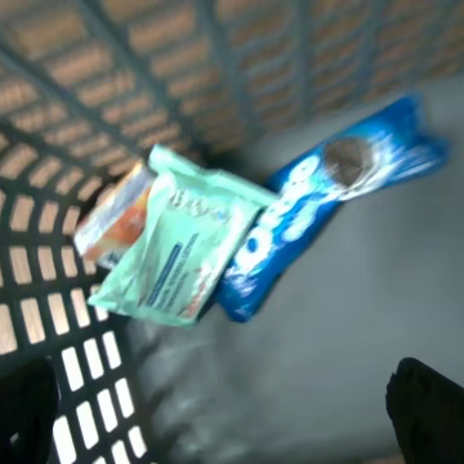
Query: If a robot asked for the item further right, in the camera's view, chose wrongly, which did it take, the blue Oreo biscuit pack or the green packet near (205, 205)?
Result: the green packet
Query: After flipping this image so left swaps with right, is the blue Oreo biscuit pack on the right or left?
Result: left
